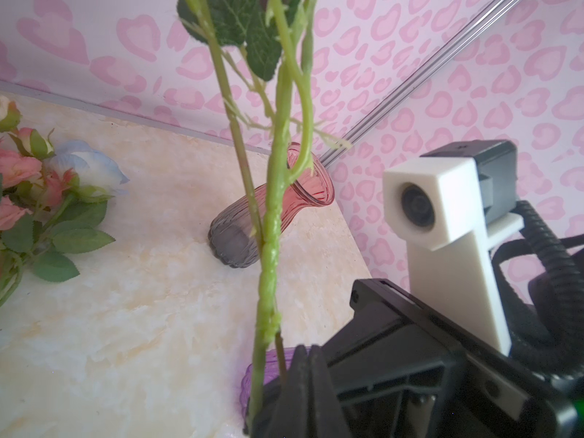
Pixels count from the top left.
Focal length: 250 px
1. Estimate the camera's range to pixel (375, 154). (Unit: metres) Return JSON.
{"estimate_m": 0.827}
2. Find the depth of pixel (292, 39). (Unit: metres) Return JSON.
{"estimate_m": 0.082}
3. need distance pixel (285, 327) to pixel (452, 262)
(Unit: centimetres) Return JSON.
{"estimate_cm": 40.4}
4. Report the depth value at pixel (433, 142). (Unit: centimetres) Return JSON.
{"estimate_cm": 71.4}
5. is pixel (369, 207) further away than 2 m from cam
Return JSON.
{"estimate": false}
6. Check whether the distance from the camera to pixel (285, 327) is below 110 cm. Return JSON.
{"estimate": true}
